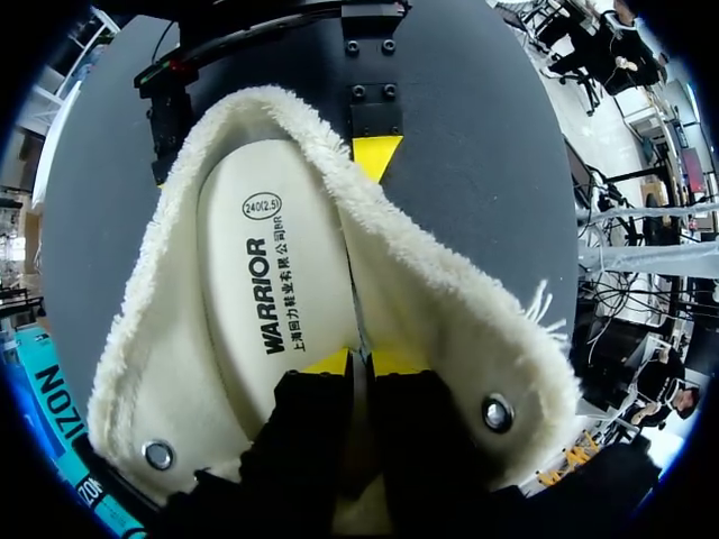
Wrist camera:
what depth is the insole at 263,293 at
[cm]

9 centimetres

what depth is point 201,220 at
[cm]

9 centimetres

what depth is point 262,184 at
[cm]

9 centimetres

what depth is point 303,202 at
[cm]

9 centimetres

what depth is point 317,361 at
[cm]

10 centimetres

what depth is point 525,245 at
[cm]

13 centimetres

